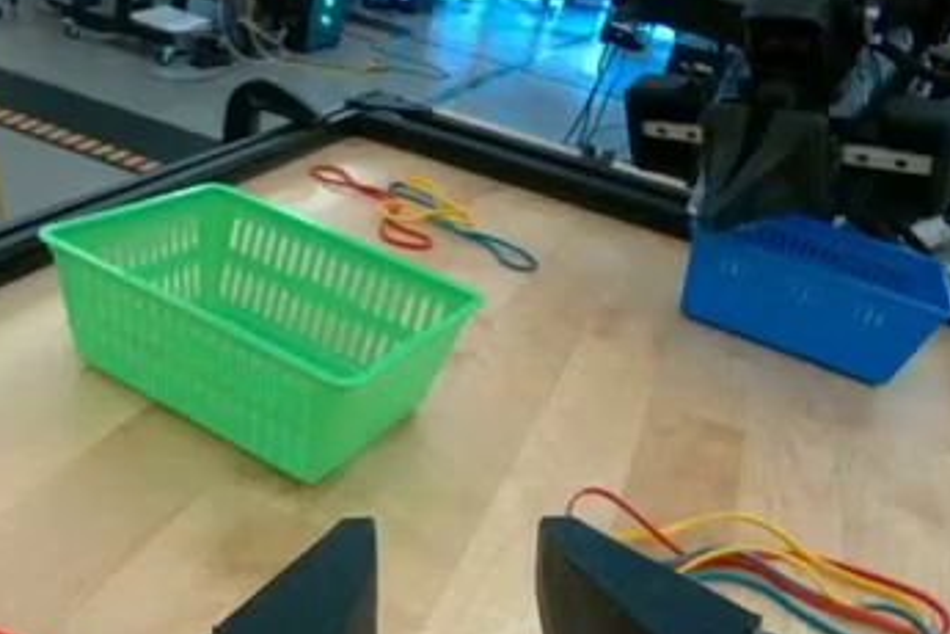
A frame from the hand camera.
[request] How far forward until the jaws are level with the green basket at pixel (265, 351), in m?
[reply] Estimated 0.201 meters.
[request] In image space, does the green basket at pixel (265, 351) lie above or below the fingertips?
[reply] The green basket at pixel (265, 351) appears above the fingertips in the image.
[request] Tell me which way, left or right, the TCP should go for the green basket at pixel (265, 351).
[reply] Left.
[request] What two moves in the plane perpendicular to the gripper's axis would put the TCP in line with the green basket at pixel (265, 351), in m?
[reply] You'd move 0.048 meters left and 0.028 meters down.
